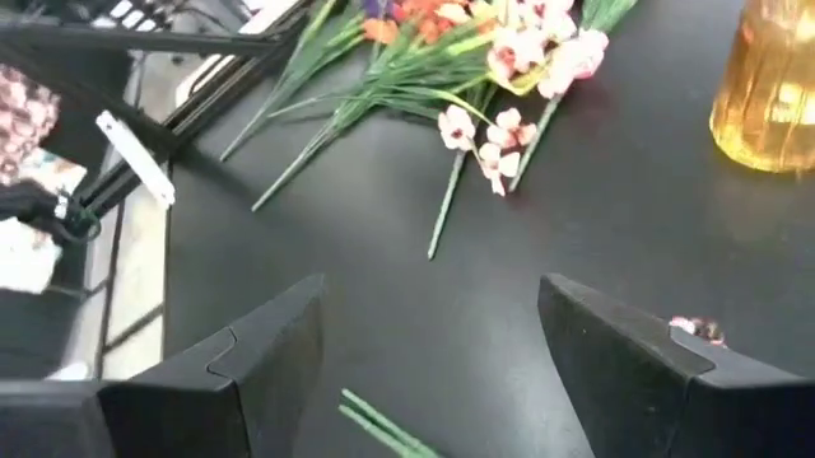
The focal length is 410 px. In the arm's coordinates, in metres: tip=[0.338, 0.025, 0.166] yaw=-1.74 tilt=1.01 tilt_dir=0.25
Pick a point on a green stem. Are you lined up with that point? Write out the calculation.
Green stem: pixel (553, 103)
Spot straight below the gripper: (586, 382)
Gap right in the picture ~ 0.019 m, ignoring height (the point only appears left of the landing spot because of the viewpoint)
Gap up in the picture ~ 0.196 m
Picture right, in the arm's axes = (cos(yaw), sin(yaw)) = (cos(-1.74), sin(-1.74)) = (-0.168, -0.986)
Picture up, in the arm's axes = (-sin(yaw), cos(yaw)) = (0.986, -0.168)
Move = gap right * picture right + gap up * picture up = 0.019 * (-0.168, -0.986) + 0.196 * (0.986, -0.168) = (0.190, -0.052) m
Target = tip + move = (0.338, 0.025) + (0.190, -0.052) = (0.528, -0.027) m
Length of the move = sqrt(0.190**2 + (-0.052)**2) = 0.197 m
Lined up (within 0.02 m)? 0.197 >= 0.02, so no
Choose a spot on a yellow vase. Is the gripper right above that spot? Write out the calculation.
Yellow vase: pixel (762, 118)
Spot straight below the gripper: (586, 382)
Gap right in the picture ~ 0.114 m
Gap up in the picture ~ 0.108 m
Picture right, in the arm's axes = (cos(yaw), sin(yaw)) = (cos(-1.74), sin(-1.74)) = (-0.168, -0.986)
Picture up, in the arm's axes = (-sin(yaw), cos(yaw)) = (0.986, -0.168)
Move = gap right * picture right + gap up * picture up = 0.114 * (-0.168, -0.986) + 0.108 * (0.986, -0.168) = (0.087, -0.131) m
Target = tip + move = (0.338, 0.025) + (0.087, -0.131) = (0.425, -0.106) m
Length of the move = sqrt(0.087**2 + (-0.131)**2) = 0.157 m
Lined up (within 0.02 m)? 0.157 >= 0.02, so no
